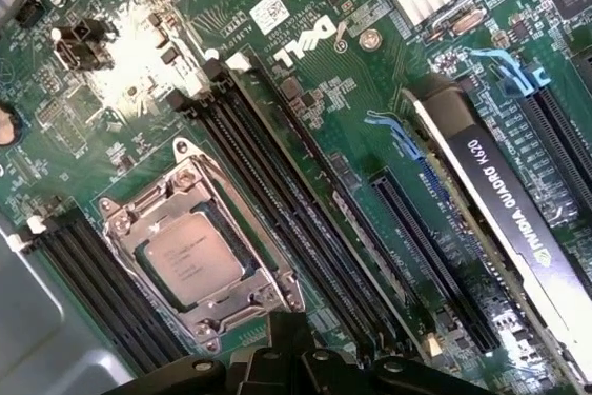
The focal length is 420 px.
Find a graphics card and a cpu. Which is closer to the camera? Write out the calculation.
Graphics card: at (508, 213), depth ≈ 10.1 cm
Cpu: at (195, 257), depth ≈ 20.4 cm
Compare the depths: 10.1 < 20.4
Closer to the camera: graphics card
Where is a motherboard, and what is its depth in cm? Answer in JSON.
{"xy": [340, 139], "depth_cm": 17.6}
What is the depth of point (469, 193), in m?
0.102
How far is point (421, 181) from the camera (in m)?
0.173
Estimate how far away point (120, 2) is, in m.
0.184
